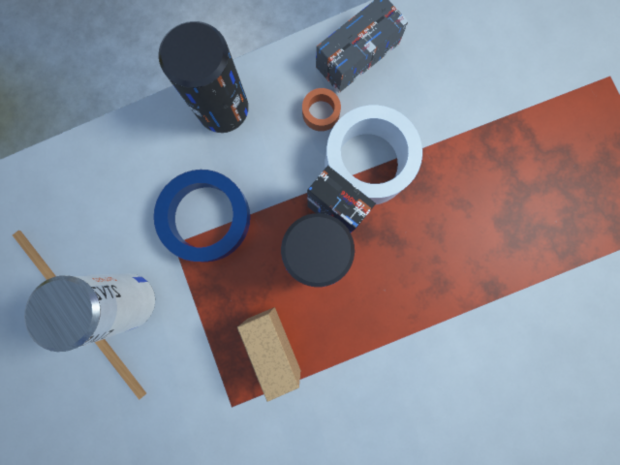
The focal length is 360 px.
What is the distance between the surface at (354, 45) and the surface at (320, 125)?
10 cm.
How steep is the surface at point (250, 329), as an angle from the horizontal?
0°.
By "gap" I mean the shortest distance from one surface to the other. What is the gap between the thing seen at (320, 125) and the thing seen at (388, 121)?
1 cm.
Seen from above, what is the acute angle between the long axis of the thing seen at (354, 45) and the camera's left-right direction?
40°.
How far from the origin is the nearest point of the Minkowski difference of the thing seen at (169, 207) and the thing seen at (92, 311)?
5 cm.
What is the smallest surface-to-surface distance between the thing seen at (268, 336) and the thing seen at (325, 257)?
5 cm.
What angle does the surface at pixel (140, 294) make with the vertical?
0°.
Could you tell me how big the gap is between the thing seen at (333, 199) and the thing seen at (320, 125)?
7 cm.
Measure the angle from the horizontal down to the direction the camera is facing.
84°.
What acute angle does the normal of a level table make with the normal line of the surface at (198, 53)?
0°.
